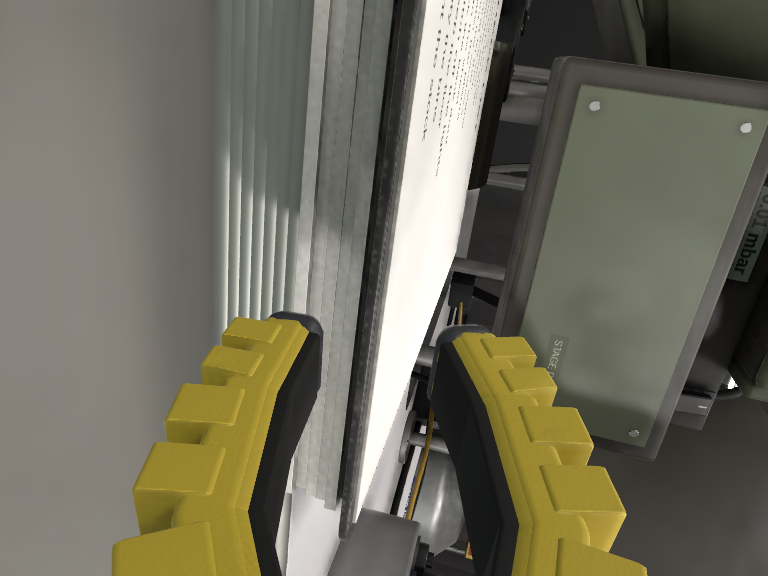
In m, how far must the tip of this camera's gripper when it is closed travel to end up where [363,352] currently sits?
0.039

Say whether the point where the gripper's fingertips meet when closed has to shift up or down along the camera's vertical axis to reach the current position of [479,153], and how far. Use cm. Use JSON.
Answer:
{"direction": "up", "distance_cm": 11.9}

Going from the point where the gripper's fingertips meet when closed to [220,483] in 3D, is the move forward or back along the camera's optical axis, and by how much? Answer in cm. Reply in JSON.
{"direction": "back", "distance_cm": 3.5}

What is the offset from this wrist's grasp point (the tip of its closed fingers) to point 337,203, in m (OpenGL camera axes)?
(-0.011, 0.047, -0.037)

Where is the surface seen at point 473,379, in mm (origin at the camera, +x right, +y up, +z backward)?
(18, -18, -114)

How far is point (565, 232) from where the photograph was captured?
1.306 ft

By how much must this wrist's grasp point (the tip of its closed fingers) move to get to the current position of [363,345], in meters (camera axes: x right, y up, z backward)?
(-0.004, 0.008, -0.037)

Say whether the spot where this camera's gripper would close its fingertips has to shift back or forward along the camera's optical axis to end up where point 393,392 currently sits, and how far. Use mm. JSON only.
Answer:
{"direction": "forward", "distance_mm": 101}

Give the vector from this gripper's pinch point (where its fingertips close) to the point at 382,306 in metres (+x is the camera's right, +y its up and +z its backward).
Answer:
(0.001, 0.019, -0.038)

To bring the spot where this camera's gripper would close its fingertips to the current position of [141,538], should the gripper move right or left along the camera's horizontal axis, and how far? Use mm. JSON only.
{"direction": "left", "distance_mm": 31}

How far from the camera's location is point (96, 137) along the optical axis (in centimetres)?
22.1

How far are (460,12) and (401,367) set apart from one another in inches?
5.16

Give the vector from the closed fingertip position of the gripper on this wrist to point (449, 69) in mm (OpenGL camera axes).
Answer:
(23, 96, -68)

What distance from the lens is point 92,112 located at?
217 millimetres

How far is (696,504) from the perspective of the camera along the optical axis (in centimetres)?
59.1

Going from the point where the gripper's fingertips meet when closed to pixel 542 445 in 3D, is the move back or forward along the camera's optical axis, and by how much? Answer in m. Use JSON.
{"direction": "back", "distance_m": 0.022}

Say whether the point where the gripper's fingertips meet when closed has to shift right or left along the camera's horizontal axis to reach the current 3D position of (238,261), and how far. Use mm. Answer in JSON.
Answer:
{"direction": "left", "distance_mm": 44}

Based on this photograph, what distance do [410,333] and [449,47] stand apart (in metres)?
0.112

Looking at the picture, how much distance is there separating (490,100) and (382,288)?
280mm

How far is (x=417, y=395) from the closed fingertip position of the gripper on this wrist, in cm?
61.7
